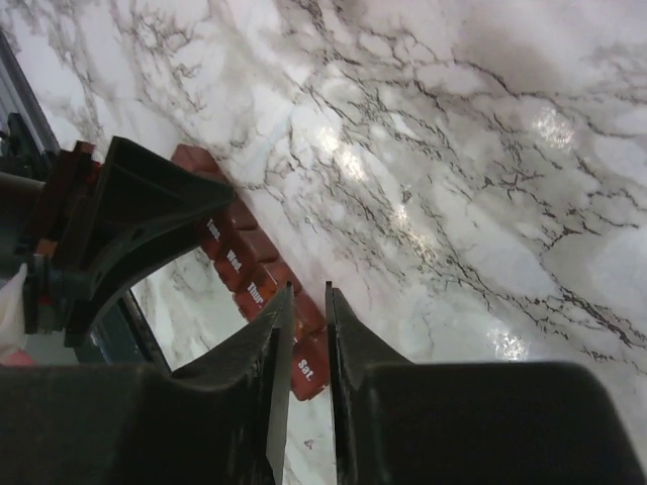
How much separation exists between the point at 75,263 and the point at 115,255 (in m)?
0.025

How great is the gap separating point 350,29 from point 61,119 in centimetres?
38.7

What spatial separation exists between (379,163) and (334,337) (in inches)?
5.80

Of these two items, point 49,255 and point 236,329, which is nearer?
point 49,255

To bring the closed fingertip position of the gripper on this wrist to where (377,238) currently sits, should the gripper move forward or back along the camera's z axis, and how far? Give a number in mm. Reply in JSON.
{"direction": "forward", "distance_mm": 81}

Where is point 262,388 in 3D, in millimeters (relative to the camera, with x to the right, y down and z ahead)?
(-12, 26, 72)

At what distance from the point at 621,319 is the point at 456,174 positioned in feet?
0.316

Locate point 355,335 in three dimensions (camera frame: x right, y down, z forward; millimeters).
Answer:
(7, 22, 96)

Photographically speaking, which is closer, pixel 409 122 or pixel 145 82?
pixel 409 122

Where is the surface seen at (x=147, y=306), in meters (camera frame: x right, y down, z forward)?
(-0.171, 0.059, 0.378)

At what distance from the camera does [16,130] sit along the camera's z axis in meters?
0.502

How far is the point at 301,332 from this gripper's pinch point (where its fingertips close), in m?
0.095

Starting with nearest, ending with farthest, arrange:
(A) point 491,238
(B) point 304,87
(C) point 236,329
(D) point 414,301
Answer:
1. (A) point 491,238
2. (D) point 414,301
3. (B) point 304,87
4. (C) point 236,329

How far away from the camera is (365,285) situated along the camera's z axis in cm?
23.7

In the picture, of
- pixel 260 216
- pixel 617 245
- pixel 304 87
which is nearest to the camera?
pixel 617 245

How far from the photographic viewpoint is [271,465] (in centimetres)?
8.1

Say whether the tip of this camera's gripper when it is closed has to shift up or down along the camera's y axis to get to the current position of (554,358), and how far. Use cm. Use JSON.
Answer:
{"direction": "down", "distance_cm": 3.3}

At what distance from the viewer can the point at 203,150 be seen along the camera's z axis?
0.301 metres

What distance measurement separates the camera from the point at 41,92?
18.58 inches

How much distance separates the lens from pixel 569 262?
176 millimetres

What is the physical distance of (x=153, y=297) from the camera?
37.1 cm

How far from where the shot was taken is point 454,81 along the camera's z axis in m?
0.197

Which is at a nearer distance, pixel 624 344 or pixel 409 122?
pixel 624 344

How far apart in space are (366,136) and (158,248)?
15.7cm

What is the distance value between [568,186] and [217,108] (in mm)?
238

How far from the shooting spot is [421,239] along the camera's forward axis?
21.5cm

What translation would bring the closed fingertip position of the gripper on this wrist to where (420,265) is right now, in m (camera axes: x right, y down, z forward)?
(0.057, -0.008, 0.067)
